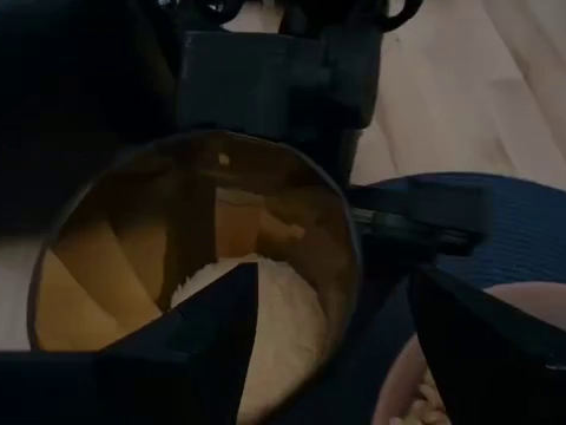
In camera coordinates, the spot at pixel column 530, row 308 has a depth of 18.4 centimetres.
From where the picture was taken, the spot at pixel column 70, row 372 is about 3.6 centimetres away.
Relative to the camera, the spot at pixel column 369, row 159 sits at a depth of 30.2 centimetres.
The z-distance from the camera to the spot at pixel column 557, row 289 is 17.4 centimetres.
